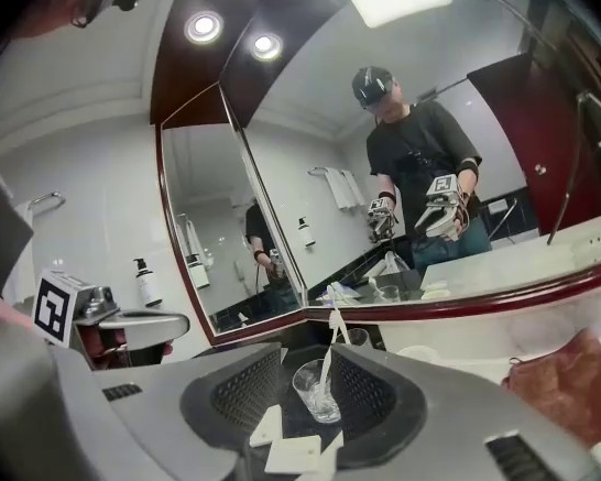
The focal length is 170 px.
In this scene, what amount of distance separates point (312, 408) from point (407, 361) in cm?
26.6

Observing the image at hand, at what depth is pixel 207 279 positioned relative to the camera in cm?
68.8

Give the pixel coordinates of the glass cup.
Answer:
(317, 397)

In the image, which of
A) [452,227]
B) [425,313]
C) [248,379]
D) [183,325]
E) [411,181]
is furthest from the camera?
[411,181]

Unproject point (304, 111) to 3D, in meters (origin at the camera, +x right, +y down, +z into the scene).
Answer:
(0.023, -1.109, 1.254)

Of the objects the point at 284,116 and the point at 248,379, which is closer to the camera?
the point at 248,379

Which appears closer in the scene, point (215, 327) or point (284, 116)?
point (215, 327)

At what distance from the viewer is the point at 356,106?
1.331 metres

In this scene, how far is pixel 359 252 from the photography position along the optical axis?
1322mm

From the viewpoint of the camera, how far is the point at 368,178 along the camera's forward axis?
1629 millimetres

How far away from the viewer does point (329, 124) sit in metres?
1.512

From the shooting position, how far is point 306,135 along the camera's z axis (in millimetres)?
1412

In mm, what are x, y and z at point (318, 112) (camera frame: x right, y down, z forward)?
(151, -1156, 1314)

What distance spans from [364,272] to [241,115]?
141.4cm

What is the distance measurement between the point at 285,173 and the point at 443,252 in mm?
1019

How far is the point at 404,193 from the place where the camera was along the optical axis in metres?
0.743

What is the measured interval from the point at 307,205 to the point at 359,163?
1.003 m

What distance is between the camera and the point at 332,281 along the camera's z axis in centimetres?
102.3

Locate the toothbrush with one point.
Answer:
[328, 359]
